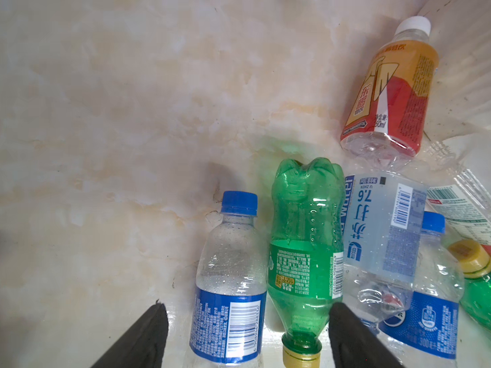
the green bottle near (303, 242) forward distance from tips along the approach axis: 6.8 cm
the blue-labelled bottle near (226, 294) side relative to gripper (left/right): left
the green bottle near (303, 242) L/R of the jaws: right
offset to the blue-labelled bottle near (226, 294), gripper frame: left by 1.3 cm / down by 4.0 cm / forward by 4.5 cm
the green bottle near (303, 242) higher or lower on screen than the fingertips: higher
